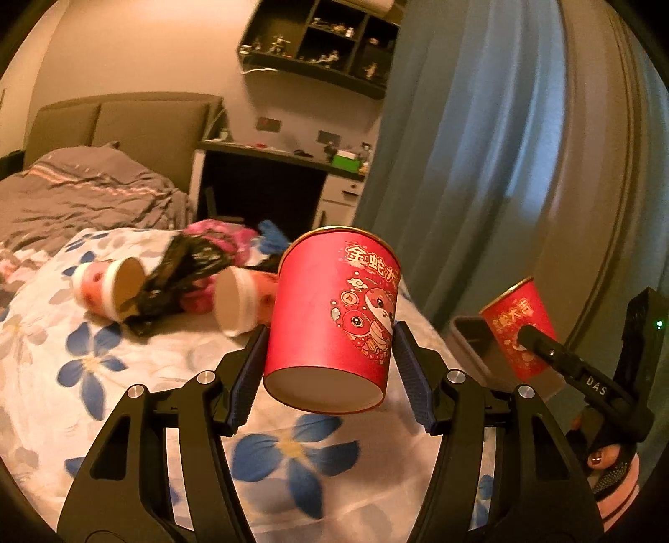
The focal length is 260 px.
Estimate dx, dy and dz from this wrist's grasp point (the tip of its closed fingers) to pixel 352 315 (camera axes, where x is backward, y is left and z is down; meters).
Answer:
(0.033, -0.009, -0.016)

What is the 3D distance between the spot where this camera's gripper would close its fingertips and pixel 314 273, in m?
0.04

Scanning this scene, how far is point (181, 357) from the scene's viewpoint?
19.6 cm

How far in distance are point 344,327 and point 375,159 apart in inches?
52.01

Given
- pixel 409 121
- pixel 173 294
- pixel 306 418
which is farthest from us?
pixel 409 121

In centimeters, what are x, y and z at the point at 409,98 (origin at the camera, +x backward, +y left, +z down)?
(-100.6, -37.9, -81.5)

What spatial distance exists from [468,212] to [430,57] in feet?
2.72

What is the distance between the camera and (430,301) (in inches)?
32.52

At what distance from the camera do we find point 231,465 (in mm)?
127

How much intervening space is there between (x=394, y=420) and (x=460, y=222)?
27.27 inches

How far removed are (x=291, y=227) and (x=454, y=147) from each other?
3.446 feet

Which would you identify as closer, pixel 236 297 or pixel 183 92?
pixel 236 297

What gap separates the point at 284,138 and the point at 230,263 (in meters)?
1.70

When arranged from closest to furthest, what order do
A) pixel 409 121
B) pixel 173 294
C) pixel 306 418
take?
1. pixel 306 418
2. pixel 173 294
3. pixel 409 121

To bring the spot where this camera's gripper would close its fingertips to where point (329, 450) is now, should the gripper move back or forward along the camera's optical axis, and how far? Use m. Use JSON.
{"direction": "forward", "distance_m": 0.034}

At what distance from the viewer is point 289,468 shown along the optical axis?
0.14 meters

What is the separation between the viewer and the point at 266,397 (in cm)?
19.0

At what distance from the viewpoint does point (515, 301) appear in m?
0.18

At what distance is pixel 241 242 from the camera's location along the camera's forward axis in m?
0.33

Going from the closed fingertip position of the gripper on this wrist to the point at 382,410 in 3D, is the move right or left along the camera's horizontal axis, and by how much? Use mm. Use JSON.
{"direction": "right", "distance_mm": 49}

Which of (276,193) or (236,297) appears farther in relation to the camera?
(276,193)

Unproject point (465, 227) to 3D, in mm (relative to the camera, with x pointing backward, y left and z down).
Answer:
(-705, -414, -119)

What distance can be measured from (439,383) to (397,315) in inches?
12.87

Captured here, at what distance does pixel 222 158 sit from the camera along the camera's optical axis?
4.326 ft

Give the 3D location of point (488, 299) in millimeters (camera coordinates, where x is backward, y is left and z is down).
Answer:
(-660, -476, 101)

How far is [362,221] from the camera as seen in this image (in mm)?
1314

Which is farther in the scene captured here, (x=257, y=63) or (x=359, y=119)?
(x=359, y=119)
